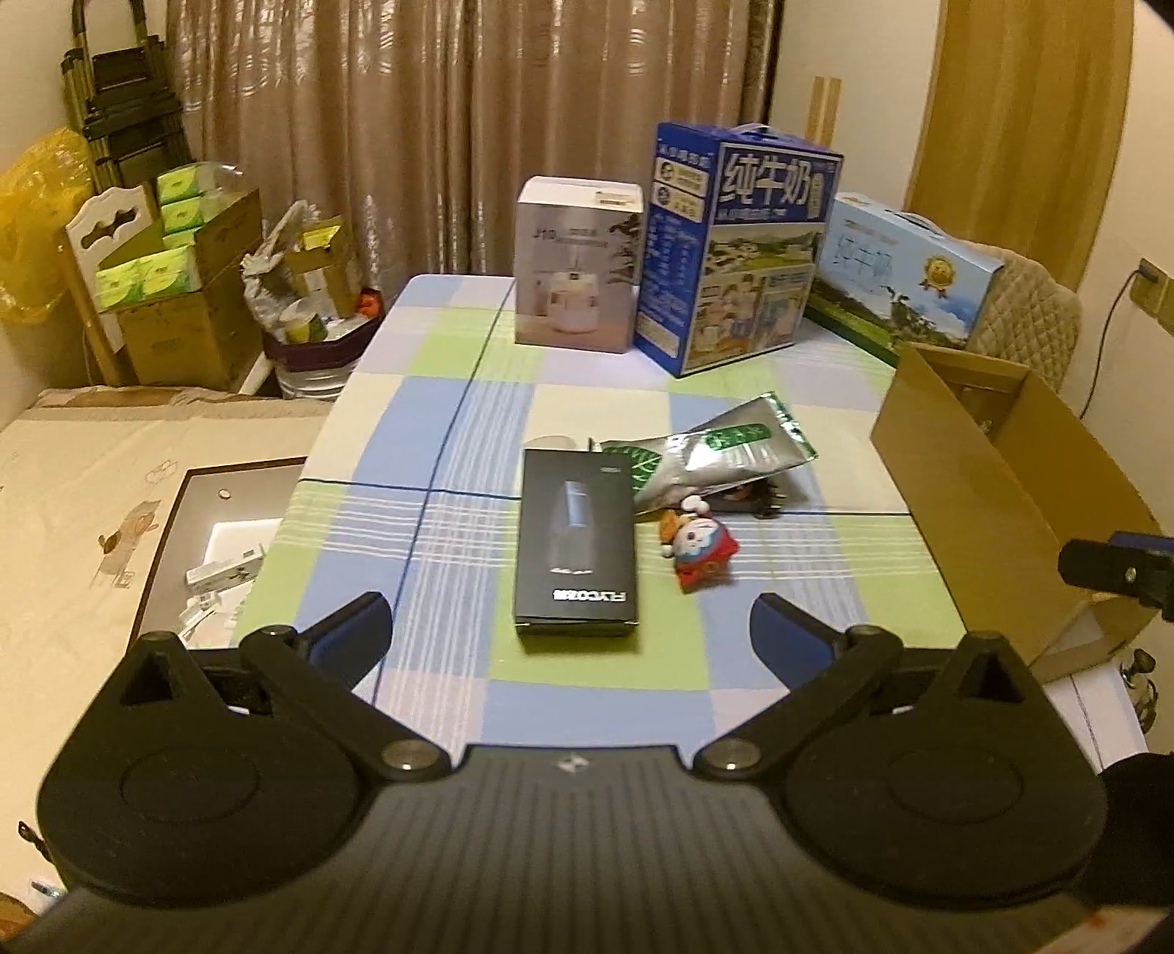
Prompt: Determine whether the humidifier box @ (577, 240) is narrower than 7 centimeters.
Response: no

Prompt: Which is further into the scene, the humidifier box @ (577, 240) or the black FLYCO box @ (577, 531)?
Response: It would be the humidifier box.

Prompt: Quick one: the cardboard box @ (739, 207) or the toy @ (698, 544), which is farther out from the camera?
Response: The cardboard box is further away.

